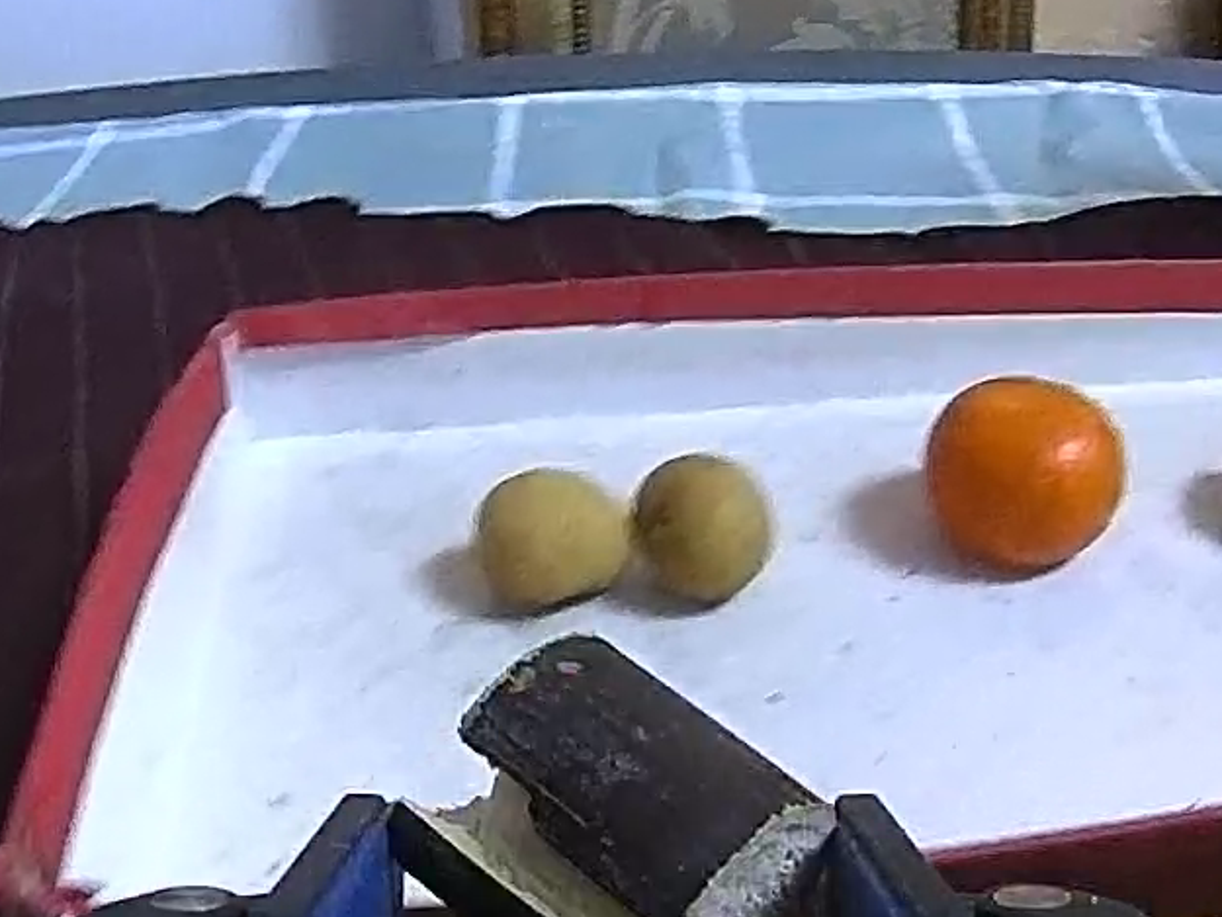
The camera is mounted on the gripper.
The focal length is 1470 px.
Operator: Which object, the tan kiwi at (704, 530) or the orange at (1019, 452), has the smaller real-world dimensions?
A. the orange
B. the tan kiwi
Robot: B
Operator: To put the orange at (1019, 452) where the tan kiwi is, should it go right or left in the photo?
A. right
B. left
Robot: B
